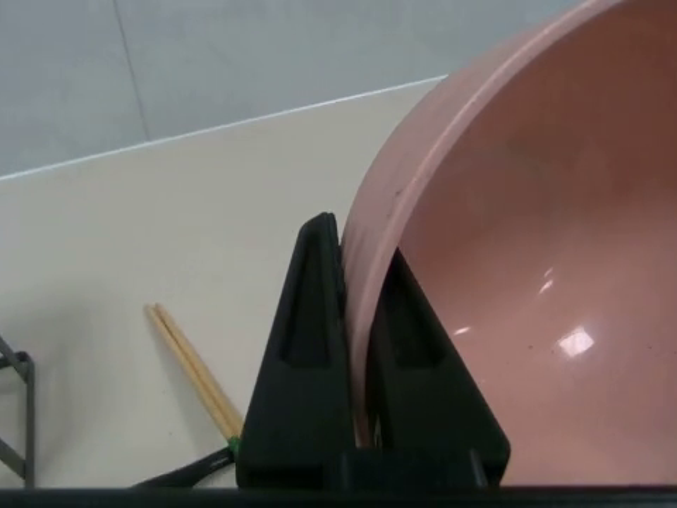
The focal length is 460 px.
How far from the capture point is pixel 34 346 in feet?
1.195

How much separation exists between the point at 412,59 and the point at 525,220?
70.9 cm

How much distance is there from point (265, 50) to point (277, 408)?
64.9cm

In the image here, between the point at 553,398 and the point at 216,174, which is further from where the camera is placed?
the point at 216,174

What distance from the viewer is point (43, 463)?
0.944 feet

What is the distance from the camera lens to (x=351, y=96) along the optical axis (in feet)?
2.497

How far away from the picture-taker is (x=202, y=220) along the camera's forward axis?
514 millimetres

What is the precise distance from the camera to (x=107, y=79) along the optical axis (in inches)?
21.46

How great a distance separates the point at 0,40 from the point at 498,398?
58.8 cm

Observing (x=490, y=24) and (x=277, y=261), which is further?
(x=490, y=24)

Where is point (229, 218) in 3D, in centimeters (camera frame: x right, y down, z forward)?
(-12.6, -4.2, 52.0)

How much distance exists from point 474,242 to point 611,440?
79 mm

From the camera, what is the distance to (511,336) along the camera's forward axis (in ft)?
0.528

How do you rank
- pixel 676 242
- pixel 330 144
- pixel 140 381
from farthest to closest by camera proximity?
pixel 330 144 > pixel 140 381 > pixel 676 242

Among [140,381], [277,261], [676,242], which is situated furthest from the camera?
[277,261]

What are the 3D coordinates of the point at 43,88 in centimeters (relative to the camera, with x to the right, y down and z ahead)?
(-34.6, -19.4, 51.2)

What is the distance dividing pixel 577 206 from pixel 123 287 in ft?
1.291

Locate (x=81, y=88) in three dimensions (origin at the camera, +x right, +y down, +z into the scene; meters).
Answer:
(-0.312, -0.201, 0.534)

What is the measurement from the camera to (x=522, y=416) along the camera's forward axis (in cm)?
15.5

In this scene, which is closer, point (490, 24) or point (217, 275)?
point (217, 275)

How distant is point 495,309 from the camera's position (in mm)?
160

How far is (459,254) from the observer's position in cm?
14.8
